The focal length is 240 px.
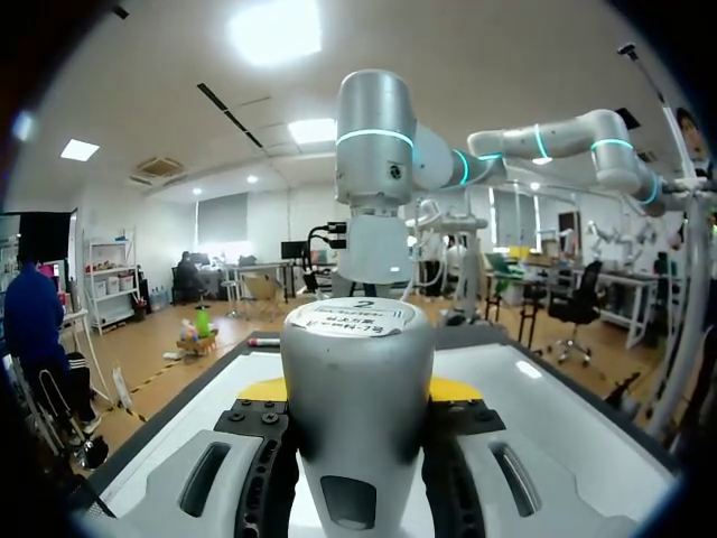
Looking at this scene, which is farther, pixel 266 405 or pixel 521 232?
pixel 521 232

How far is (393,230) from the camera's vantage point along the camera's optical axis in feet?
0.887

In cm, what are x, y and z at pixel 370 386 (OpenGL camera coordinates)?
(0.2, -3.2, -6.5)

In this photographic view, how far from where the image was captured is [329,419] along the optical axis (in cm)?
6.7

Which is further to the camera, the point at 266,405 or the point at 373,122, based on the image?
the point at 373,122

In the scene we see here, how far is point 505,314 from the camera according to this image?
2.977 m

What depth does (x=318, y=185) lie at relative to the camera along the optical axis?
4.832 metres

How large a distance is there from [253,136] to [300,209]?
2.337 meters

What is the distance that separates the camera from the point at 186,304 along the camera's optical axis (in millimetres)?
4090

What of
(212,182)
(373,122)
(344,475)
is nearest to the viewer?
(344,475)

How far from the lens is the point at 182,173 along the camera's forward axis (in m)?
3.035

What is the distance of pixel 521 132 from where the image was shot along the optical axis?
425 mm

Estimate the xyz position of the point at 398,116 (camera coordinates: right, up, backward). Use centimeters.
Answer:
(4.1, 19.7, -23.9)

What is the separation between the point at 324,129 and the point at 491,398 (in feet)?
10.716

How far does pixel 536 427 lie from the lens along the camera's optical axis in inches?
7.62

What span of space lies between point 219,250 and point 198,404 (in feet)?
17.443

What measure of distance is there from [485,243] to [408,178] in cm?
489.5

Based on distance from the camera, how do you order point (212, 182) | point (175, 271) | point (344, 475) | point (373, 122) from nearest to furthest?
point (344, 475) → point (373, 122) → point (212, 182) → point (175, 271)

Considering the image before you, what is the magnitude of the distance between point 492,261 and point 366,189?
239.7 cm

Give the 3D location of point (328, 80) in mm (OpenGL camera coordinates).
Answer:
(-340, 1880, -1659)

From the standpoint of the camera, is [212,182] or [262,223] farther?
[262,223]

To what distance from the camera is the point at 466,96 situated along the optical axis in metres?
1.846

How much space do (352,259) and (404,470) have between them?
0.217 metres
